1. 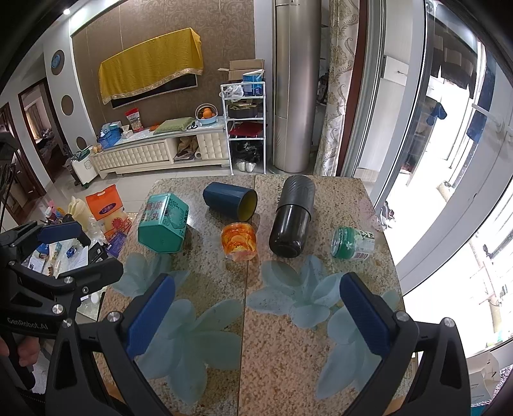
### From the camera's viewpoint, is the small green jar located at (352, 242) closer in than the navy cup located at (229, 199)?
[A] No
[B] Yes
[B] Yes

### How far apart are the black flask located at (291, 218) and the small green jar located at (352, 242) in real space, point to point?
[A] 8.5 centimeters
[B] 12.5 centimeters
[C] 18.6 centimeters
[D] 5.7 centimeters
[B] 12.5 centimeters

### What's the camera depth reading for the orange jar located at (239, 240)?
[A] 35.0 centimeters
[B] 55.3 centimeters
[A] 35.0 centimeters

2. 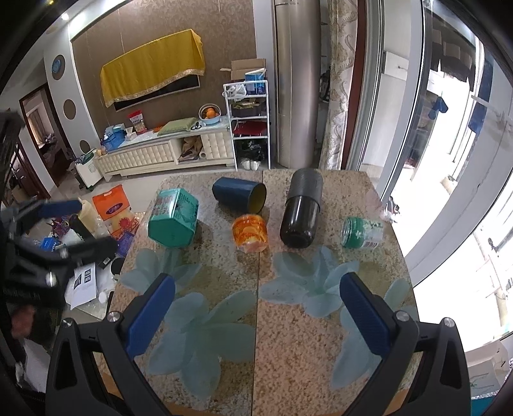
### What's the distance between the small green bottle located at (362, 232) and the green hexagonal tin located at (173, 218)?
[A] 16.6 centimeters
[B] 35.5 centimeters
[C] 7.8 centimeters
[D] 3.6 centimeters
[B] 35.5 centimeters

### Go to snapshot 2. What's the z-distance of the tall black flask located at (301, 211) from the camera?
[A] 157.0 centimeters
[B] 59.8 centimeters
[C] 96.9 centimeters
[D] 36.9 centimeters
[D] 36.9 centimeters

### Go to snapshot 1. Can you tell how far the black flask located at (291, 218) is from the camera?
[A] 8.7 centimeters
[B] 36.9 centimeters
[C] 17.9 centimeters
[B] 36.9 centimeters

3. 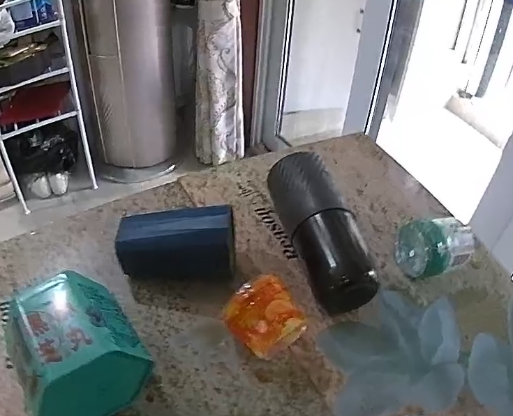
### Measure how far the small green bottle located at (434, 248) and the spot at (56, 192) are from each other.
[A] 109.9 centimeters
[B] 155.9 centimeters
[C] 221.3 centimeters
[B] 155.9 centimeters

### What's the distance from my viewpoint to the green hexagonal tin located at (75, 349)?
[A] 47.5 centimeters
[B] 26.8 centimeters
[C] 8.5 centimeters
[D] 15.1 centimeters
[B] 26.8 centimeters

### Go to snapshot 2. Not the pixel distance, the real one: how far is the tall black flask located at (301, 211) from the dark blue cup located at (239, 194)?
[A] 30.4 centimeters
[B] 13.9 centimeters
[B] 13.9 centimeters

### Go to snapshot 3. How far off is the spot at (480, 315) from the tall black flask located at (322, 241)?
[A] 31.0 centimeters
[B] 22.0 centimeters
[B] 22.0 centimeters

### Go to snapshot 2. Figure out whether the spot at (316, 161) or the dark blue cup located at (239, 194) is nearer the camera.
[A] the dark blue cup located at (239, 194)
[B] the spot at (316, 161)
[A] the dark blue cup located at (239, 194)

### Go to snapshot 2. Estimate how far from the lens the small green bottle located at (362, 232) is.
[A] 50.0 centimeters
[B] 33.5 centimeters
[B] 33.5 centimeters

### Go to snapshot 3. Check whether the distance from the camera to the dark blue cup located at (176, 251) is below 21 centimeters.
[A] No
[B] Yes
[A] No

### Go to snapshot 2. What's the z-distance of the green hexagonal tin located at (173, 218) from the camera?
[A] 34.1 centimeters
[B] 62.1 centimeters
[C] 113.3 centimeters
[A] 34.1 centimeters

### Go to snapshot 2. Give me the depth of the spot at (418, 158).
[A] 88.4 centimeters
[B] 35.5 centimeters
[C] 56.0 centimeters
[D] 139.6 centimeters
[D] 139.6 centimeters

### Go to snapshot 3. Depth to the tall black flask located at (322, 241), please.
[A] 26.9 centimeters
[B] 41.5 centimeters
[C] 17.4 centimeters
[B] 41.5 centimeters

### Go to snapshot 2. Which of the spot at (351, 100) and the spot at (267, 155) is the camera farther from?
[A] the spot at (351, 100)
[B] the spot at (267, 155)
[B] the spot at (267, 155)

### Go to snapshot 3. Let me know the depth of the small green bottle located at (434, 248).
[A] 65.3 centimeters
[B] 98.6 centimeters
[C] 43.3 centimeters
[C] 43.3 centimeters

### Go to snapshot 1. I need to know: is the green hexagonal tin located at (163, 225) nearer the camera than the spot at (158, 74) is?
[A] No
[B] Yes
[B] Yes

